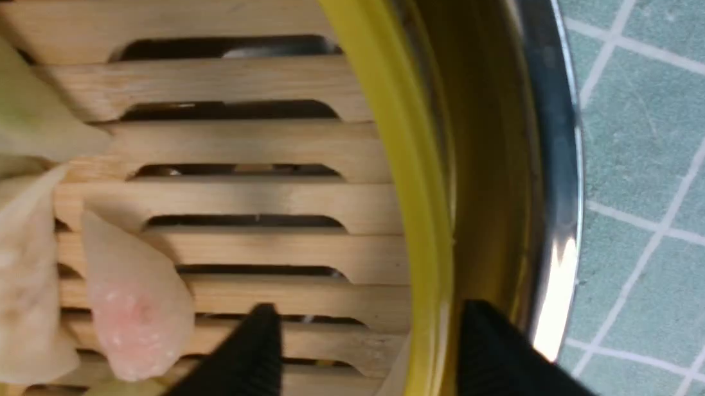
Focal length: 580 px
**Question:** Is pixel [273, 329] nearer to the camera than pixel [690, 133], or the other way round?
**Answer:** Pixel [273, 329].

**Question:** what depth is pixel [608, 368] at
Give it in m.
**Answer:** About 0.195 meters.

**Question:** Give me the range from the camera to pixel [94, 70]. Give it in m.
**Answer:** About 0.134 meters.

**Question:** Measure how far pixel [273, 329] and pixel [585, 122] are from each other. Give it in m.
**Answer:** About 0.107 meters.

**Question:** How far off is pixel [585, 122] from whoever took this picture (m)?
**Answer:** About 0.162 meters.

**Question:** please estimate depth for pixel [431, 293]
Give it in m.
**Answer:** About 0.106 meters.

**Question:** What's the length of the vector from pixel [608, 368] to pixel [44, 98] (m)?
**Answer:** About 0.186 meters.

